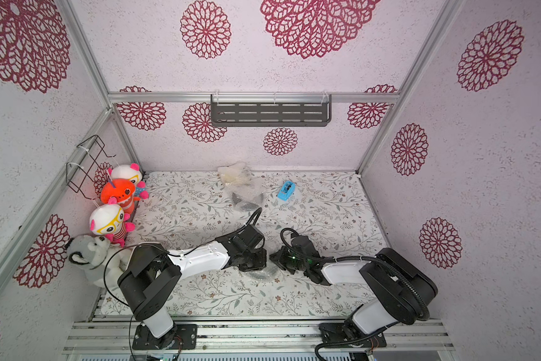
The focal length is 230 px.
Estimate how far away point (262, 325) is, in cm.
79.1
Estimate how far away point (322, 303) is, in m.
0.825
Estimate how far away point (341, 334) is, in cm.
75.5
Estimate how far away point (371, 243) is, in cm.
97.4
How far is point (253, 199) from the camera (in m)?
1.064
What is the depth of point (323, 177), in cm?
122.5
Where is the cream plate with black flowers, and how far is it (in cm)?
(239, 171), 118.1 cm
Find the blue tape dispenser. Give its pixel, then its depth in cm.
(286, 190), 112.2 cm
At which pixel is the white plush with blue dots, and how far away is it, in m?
(140, 191), 1.068 m
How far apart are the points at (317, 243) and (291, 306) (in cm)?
28.7
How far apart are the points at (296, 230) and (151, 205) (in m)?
0.689
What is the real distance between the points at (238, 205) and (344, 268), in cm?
54.9
